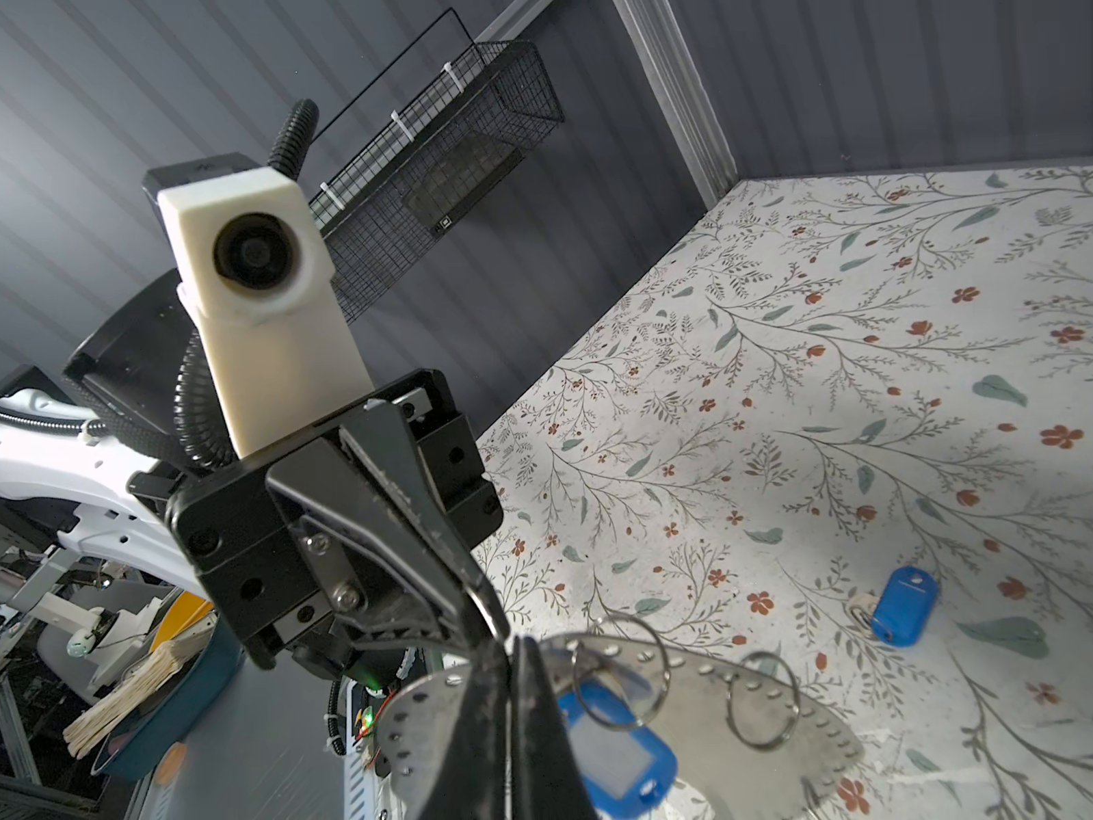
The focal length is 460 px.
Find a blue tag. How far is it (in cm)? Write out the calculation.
Pixel: (910, 593)
Opposite edges: (888, 643), (921, 570)
Apparent span = sqrt((921 - 888)^2 + (643 - 570)^2) = 80 px
Physical span ≈ 4.8 cm
Depth = focal length * physical span / apparent span = 460 * 4.8 / 80 = 27.6 cm
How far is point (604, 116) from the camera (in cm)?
70.4
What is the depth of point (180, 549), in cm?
13.3
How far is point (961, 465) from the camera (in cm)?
30.4
